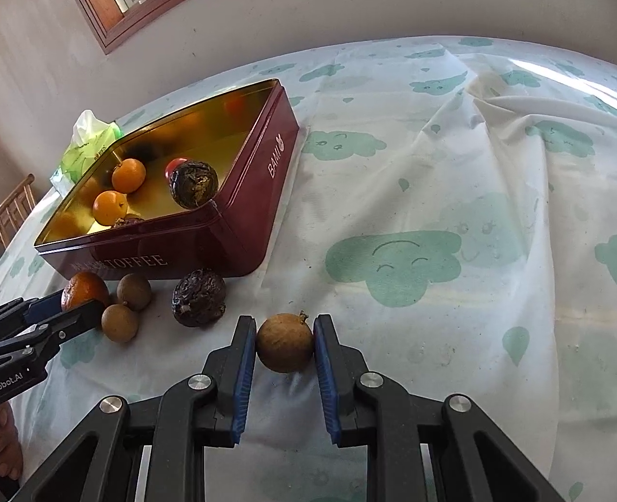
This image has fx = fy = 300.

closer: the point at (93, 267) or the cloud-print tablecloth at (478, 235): cloud-print tablecloth at (478, 235)
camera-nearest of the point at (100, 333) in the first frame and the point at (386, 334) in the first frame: point at (386, 334) in the first frame
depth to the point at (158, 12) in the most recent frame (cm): 51
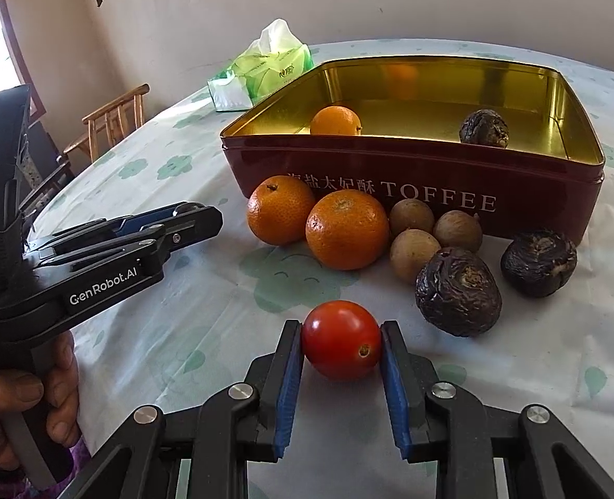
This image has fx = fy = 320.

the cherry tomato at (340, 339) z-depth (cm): 10
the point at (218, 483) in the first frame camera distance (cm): 9
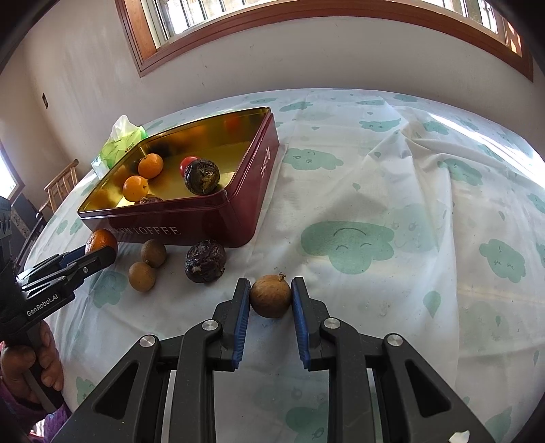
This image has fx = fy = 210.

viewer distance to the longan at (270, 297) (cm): 11
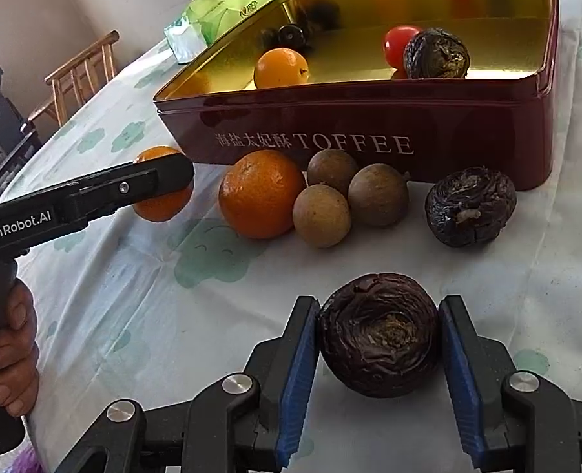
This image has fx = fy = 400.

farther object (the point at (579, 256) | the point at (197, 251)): point at (197, 251)
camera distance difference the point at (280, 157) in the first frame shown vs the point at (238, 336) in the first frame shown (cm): 10
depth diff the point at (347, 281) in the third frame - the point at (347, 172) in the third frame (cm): -7
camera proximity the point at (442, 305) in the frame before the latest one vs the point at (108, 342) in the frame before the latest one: point at (442, 305) in the frame before the latest one
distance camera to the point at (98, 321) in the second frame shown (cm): 19
